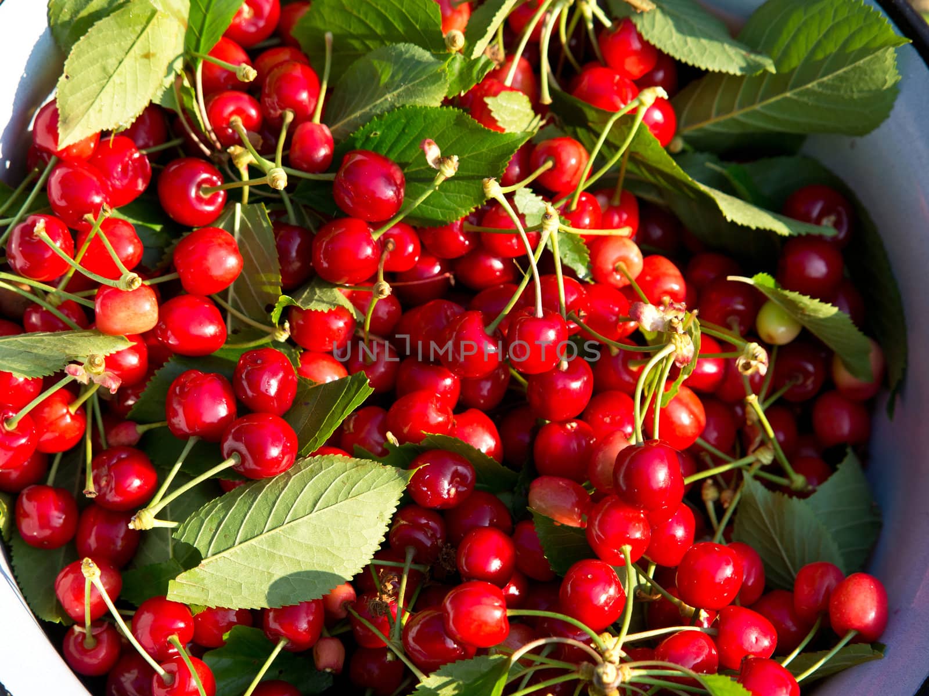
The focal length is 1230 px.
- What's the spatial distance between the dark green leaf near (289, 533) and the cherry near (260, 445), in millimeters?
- 26 mm
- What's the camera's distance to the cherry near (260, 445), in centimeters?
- 31.0 cm
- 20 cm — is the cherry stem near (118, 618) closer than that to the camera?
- no
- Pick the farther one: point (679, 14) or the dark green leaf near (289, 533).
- point (679, 14)
